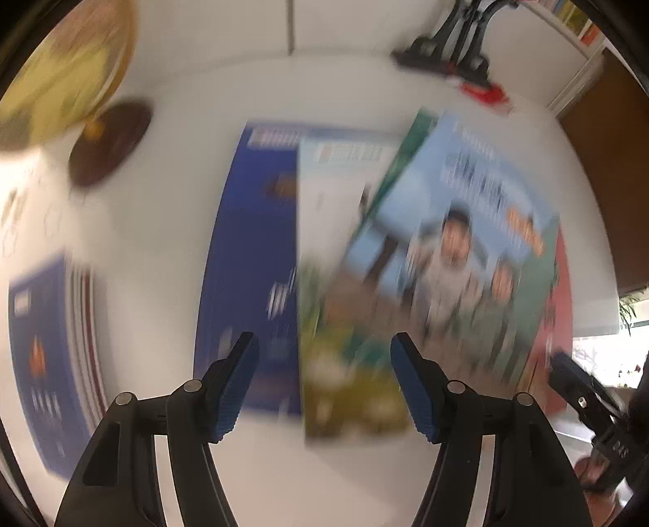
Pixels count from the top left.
the surface at <397, 273> camera range = 15.0 cm
the surface at <511, 283> camera range = 15.2 cm
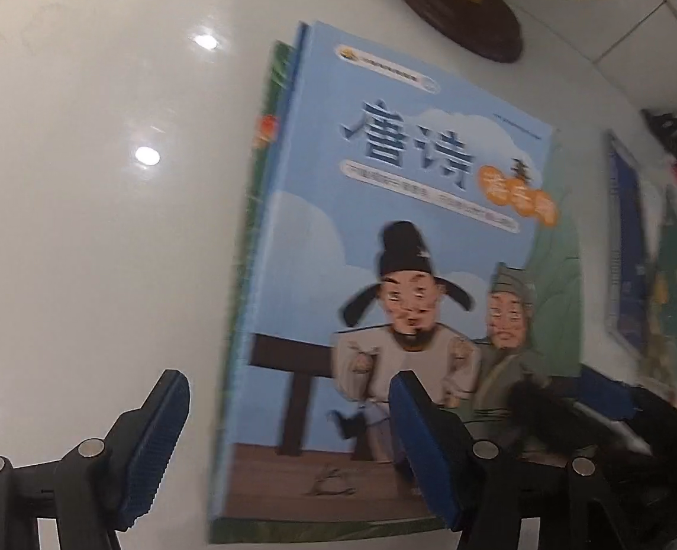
the surface at <247, 412> camera range = 10.7 cm
the surface at <165, 128> camera range = 15.6 cm
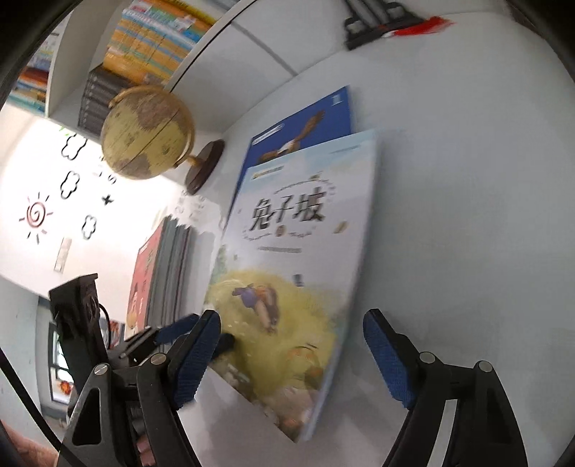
the surface at <188, 369> camera range = 7.2 cm
the surface at <321, 173> camera range = 18.3 cm
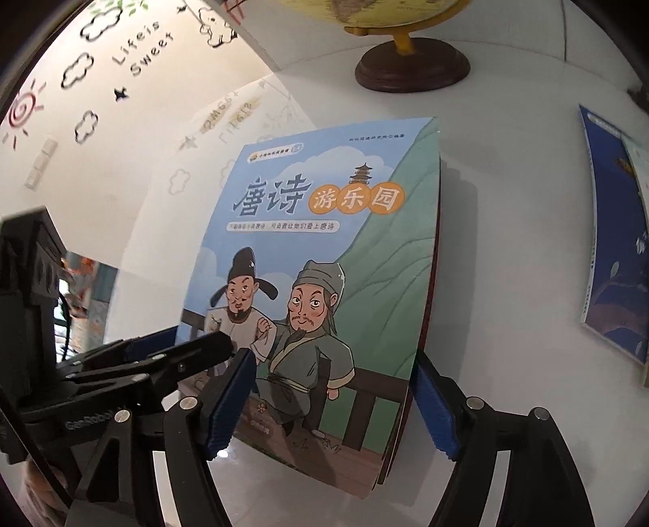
the surface at <355, 330> camera range = 12.2 cm
the surface at <379, 122> camera range = 15.0 cm
